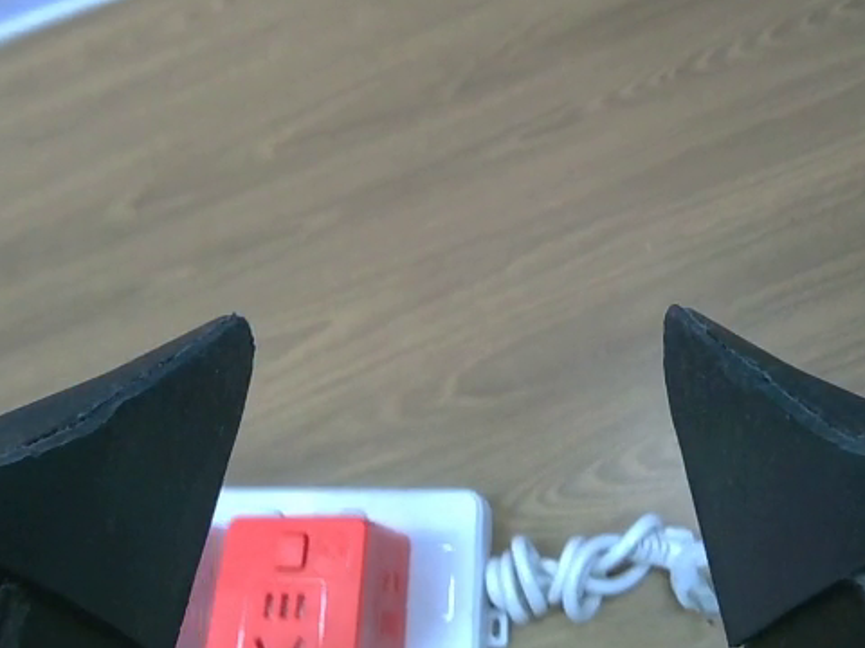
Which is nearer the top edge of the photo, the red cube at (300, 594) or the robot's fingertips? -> the robot's fingertips
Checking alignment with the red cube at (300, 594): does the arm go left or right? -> left
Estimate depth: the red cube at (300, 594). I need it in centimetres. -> 25.9
